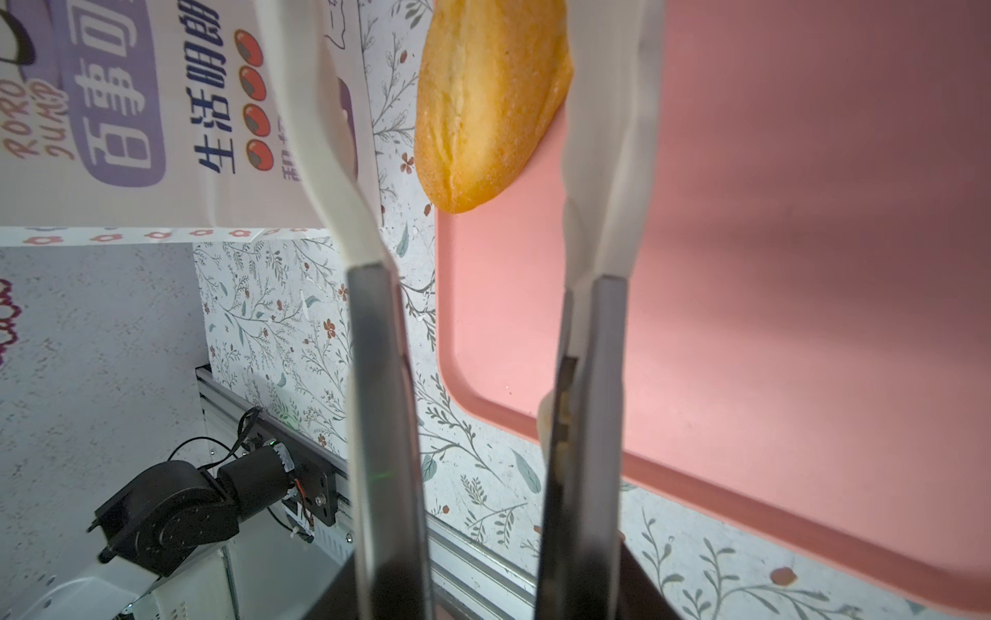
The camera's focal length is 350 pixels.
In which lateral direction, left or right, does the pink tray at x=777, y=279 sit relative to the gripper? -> My answer: right.
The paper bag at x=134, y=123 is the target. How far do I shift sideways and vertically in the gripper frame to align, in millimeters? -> The alignment correction needed for the paper bag at x=134, y=123 in the end effector's frame is 155 millimeters to the left and 85 millimeters up.
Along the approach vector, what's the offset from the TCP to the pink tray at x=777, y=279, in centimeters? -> About 7 centimeters, forward only.
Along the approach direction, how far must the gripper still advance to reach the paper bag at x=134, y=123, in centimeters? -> Something like 11 centimeters.
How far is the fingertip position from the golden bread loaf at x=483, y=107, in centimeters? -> approx 15 centimeters
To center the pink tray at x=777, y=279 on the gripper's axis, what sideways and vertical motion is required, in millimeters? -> Aligning the claw with the pink tray at x=777, y=279 in the tool frame takes 118 millimeters to the right and 32 millimeters up.
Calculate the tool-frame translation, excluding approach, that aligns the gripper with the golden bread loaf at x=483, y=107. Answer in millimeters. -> It's 2 millimeters to the left and 90 millimeters up.
